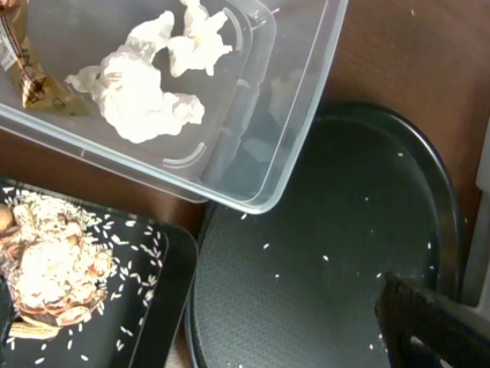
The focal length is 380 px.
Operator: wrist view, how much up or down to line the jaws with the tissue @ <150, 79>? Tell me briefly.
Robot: 0.9 cm up in the tool frame.
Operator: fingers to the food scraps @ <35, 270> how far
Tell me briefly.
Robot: roughly 21.1 cm
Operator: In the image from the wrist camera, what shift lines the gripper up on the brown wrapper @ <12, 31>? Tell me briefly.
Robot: You'd go 11.7 cm to the left and 4.1 cm up.
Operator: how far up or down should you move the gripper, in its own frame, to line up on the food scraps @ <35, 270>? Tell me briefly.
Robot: You'd move 11.5 cm down.
